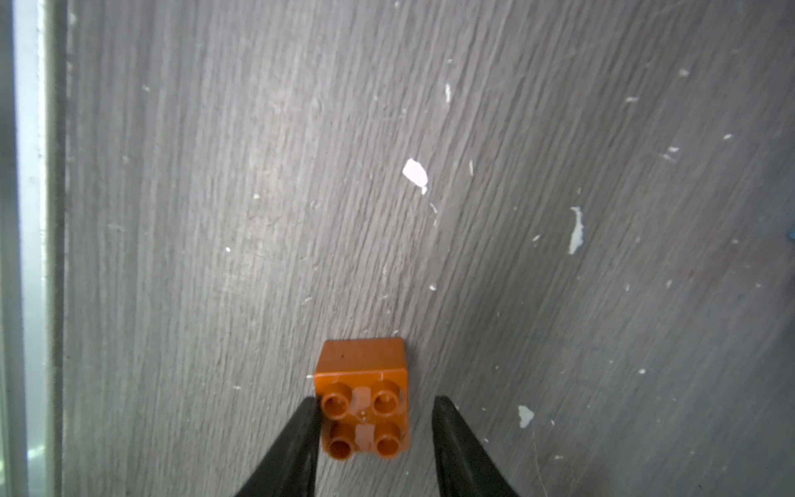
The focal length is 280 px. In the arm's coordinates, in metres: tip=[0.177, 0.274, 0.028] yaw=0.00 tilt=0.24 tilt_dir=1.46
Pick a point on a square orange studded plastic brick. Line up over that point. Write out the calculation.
Square orange studded plastic brick: at (360, 366)
Spot straight below the gripper: (388, 408)
Offset right in the image ≈ -0.009 m
Offset up in the image ≈ 0.015 m
Image right, in the arm's axes = (cos(yaw), sin(yaw)) = (cos(0.00), sin(0.00)) = (1.000, 0.000)
Image up, in the arm's axes = (-sin(yaw), cos(yaw)) = (0.000, 1.000)
Move = offset right × image right + offset up × image up = -0.009 × (1.000, 0.000) + 0.015 × (0.000, 1.000) = (-0.009, 0.015) m
New position = tip + move = (0.177, 0.274) + (-0.009, 0.015) = (0.168, 0.289) m
Distance to move = √((-0.009)² + 0.015²) = 0.017 m
Already lined up (within 0.02 m)? 0.017 < 0.02, so yes
